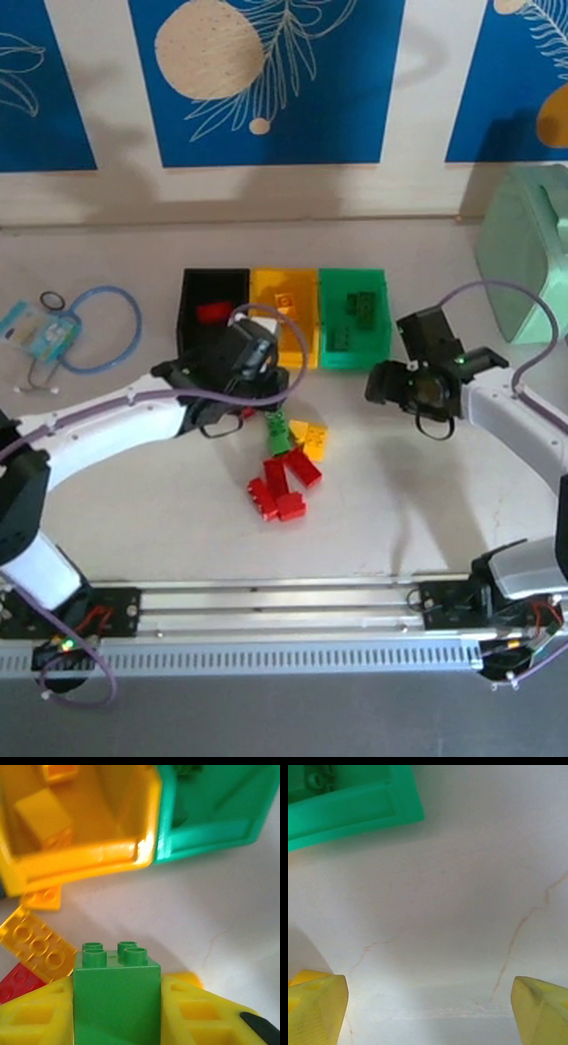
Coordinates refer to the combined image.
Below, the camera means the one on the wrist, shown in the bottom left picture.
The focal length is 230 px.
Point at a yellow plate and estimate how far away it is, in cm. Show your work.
Position in the image: (38, 946)
Endpoints: (22, 963), (51, 929)
Apparent size = √((51 - 22)² + (963 - 929)²) = 45 px
Physical size ≈ 3.2 cm
Depth = focal length · physical size / apparent size = 230 · 3.2 / 45 = 16.4 cm
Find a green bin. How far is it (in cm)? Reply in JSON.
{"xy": [219, 829], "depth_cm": 20.9}
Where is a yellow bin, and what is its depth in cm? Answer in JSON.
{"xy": [73, 867], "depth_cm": 17.8}
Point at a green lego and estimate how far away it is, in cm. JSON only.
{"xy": [116, 990], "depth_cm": 7.7}
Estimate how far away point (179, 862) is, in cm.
24.2
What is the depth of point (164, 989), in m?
0.079
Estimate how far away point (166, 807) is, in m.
0.172
